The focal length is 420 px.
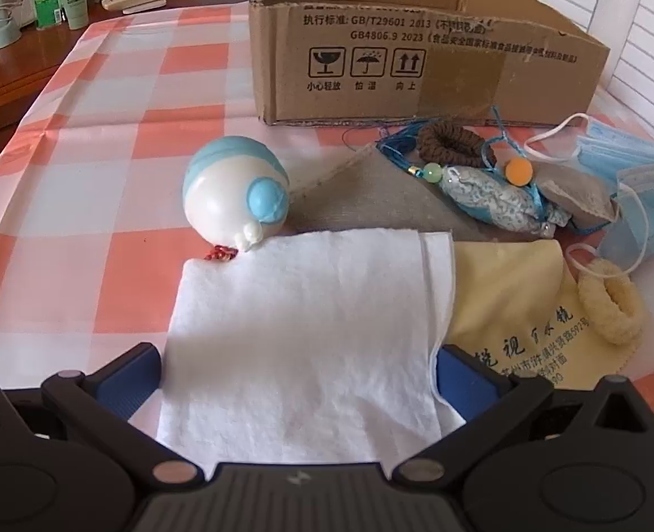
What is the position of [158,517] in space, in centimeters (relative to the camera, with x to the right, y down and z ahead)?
(-2.3, 3.5, 4.7)

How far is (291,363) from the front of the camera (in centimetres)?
13.8

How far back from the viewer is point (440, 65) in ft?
0.74

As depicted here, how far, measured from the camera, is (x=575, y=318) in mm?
170

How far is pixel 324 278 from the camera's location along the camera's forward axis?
0.496ft

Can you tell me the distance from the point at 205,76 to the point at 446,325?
9.93 inches

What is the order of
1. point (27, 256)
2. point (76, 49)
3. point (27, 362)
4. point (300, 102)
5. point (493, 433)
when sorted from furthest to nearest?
point (76, 49), point (300, 102), point (27, 256), point (27, 362), point (493, 433)

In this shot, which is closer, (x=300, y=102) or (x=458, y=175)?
(x=458, y=175)

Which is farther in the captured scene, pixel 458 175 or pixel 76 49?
pixel 76 49

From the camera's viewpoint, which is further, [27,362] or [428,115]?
[428,115]

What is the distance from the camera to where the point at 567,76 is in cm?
24.0

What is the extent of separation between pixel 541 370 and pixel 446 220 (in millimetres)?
79

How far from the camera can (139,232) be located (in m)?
0.19

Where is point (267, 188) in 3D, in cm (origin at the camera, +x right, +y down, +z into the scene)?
(-2.2, -2.9, 15.6)

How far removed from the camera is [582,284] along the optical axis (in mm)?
179

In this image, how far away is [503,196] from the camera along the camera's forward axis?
0.18 meters

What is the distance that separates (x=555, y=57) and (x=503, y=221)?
14.4 cm

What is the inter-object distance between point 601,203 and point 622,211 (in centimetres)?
2.8

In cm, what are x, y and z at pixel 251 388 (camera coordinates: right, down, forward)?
(-2.5, 4.1, 13.3)

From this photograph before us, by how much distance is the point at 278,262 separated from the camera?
0.15m

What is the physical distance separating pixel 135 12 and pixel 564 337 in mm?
698

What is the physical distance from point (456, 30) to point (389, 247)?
0.15m

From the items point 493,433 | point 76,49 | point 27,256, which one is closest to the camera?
point 493,433
